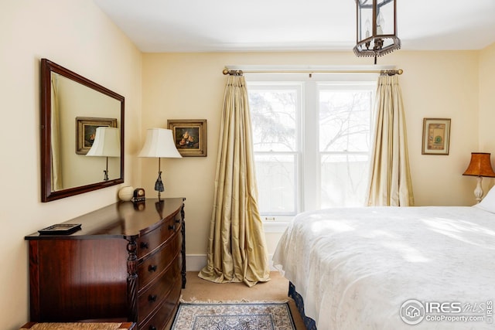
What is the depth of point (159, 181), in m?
2.637
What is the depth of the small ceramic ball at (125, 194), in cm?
251.2
